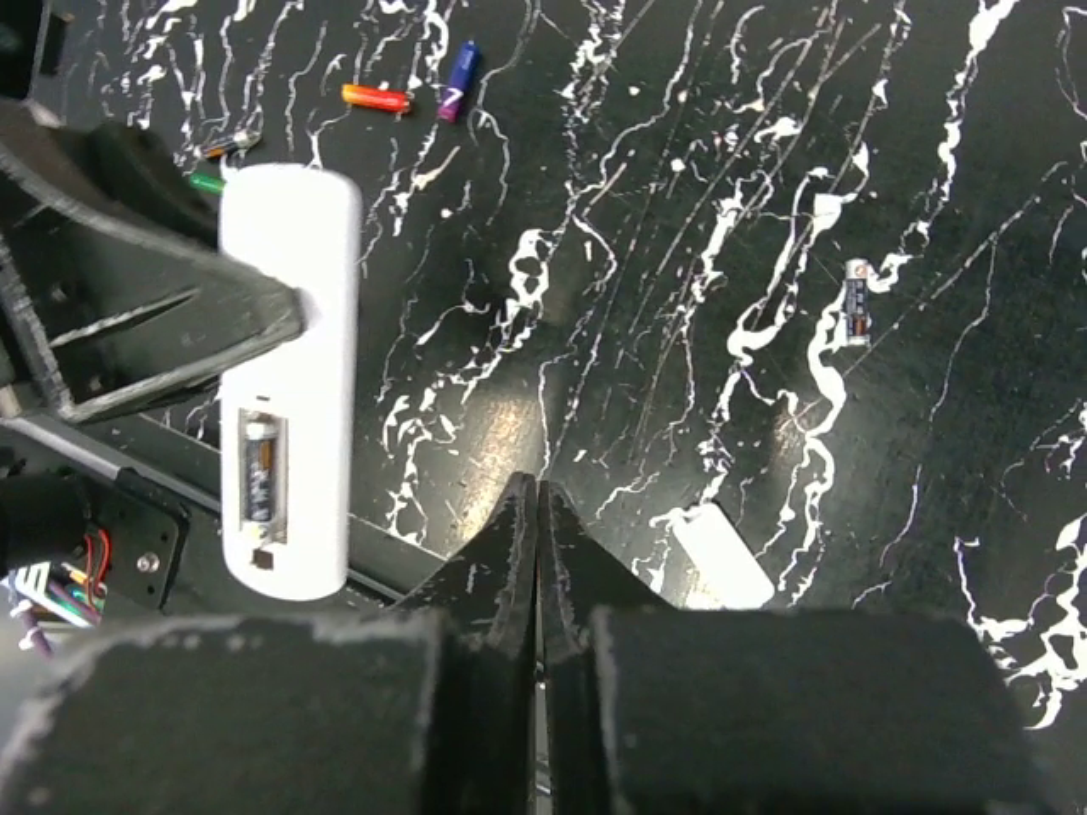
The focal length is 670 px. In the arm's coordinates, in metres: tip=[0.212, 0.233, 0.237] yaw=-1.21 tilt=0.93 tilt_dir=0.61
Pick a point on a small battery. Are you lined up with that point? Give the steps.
Small battery: at (858, 321)
Going straight down, the gripper lands at: (679, 456)
Offset right in the image ≈ 0.091 m
Offset up in the image ≈ 0.067 m
Image right, in the arm's axes = (cos(yaw), sin(yaw)) = (cos(-1.21), sin(-1.21)) = (0.353, -0.936)
Image up, in the arm's axes = (-sin(yaw), cos(yaw)) = (0.936, 0.353)
Move = offset right * image right + offset up * image up = 0.091 * (0.353, -0.936) + 0.067 * (0.936, 0.353) = (0.095, -0.062) m
New position = tip + move = (0.212, 0.233) + (0.095, -0.062) = (0.307, 0.171) m
Distance to move = sqrt(0.095^2 + (-0.062)^2) = 0.113 m
Lined up (within 0.02 m)? 0.113 >= 0.02, so no
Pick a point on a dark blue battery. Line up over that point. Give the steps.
Dark blue battery: at (466, 63)
Going straight down, the gripper lands at: (679, 456)
Offset right in the image ≈ -0.115 m
Offset up in the image ≈ 0.225 m
Image right, in the arm's axes = (cos(yaw), sin(yaw)) = (cos(-1.21), sin(-1.21)) = (0.353, -0.936)
Image up, in the arm's axes = (-sin(yaw), cos(yaw)) = (0.936, 0.353)
Move = offset right * image right + offset up * image up = -0.115 * (0.353, -0.936) + 0.225 * (0.936, 0.353) = (0.170, 0.187) m
New position = tip + move = (0.212, 0.233) + (0.170, 0.187) = (0.382, 0.420) m
Distance to move = sqrt(0.170^2 + 0.187^2) = 0.253 m
Lined up already (within 0.02 m)? 0.253 >= 0.02, so no
